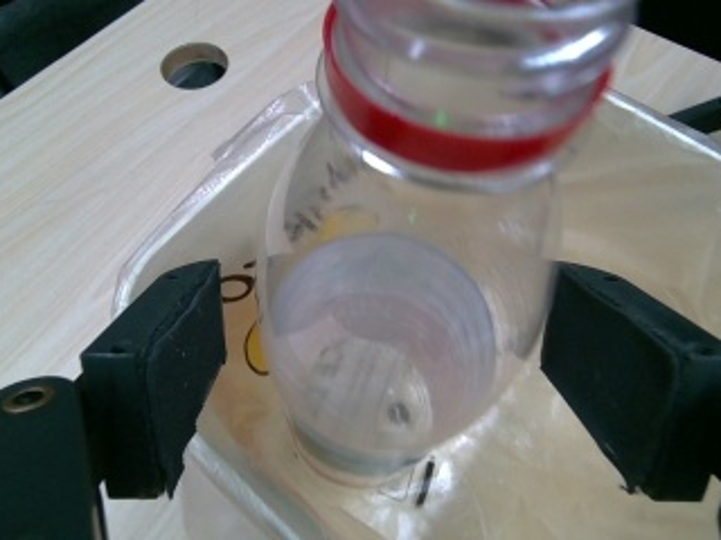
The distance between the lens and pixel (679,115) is 12.7 in.
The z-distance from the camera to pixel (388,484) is 9.0 in.
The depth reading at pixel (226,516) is 8.9 in.
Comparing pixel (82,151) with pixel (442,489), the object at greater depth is pixel (82,151).
